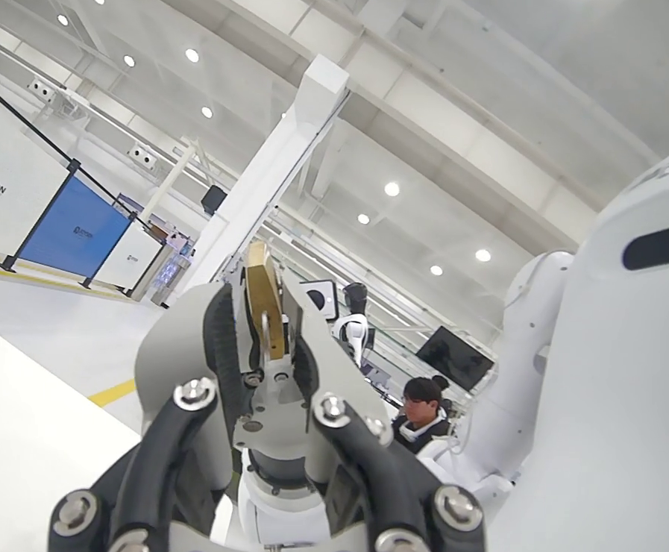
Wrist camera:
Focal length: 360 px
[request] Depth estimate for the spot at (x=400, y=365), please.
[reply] 5.829 meters or so.
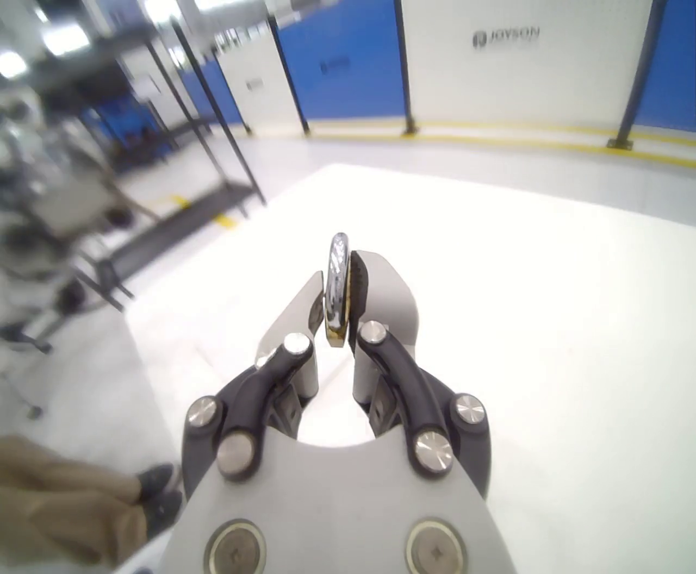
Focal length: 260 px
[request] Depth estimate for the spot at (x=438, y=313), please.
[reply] 0.306 meters or so.
